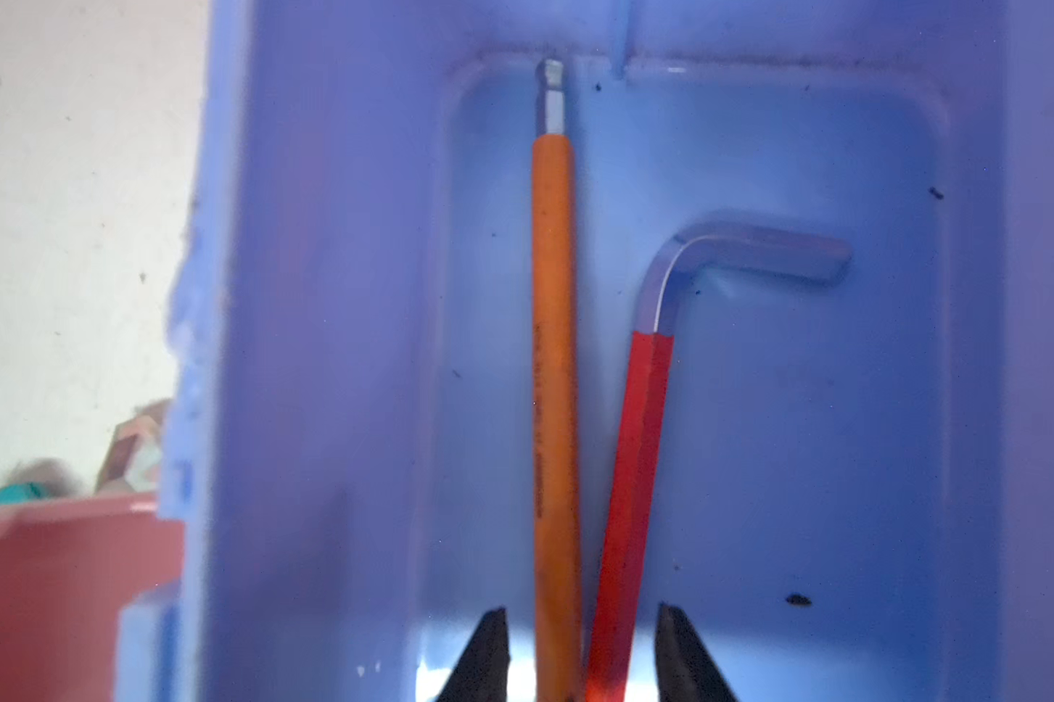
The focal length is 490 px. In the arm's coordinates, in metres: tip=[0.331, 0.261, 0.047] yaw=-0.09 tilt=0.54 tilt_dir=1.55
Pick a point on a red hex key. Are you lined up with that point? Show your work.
Red hex key: pixel (640, 436)
Going straight down, the gripper lands at: (572, 594)
Gap right in the image ≈ 0.016 m
Gap up in the image ≈ 0.034 m
Image right, in the arm's axes = (cos(yaw), sin(yaw)) = (cos(-0.09), sin(-0.09)) = (0.996, -0.090)
Image up, in the arm's axes = (-sin(yaw), cos(yaw)) = (0.090, 0.996)
Move = gap right × image right + gap up × image up = 0.016 × (0.996, -0.090) + 0.034 × (0.090, 0.996) = (0.019, 0.032) m
Target = tip + move = (0.331, 0.261) + (0.019, 0.032) = (0.350, 0.293) m
Distance to move = √(0.019² + 0.032²) = 0.037 m
Lined up (within 0.02 m)? 0.037 ≥ 0.02, so no
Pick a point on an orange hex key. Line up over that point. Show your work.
Orange hex key: pixel (553, 376)
Going straight down, the gripper lands at: (572, 594)
Gap right in the image ≈ -0.005 m
Gap up in the image ≈ 0.047 m
Image right, in the arm's axes = (cos(yaw), sin(yaw)) = (cos(-0.09), sin(-0.09)) = (0.996, -0.090)
Image up, in the arm's axes = (-sin(yaw), cos(yaw)) = (0.090, 0.996)
Move = gap right × image right + gap up × image up = -0.005 × (0.996, -0.090) + 0.047 × (0.090, 0.996) = (-0.001, 0.047) m
Target = tip + move = (0.331, 0.261) + (-0.001, 0.047) = (0.330, 0.308) m
Distance to move = √((-0.001)² + 0.047²) = 0.047 m
Already lined up (within 0.02 m)? 0.047 ≥ 0.02, so no
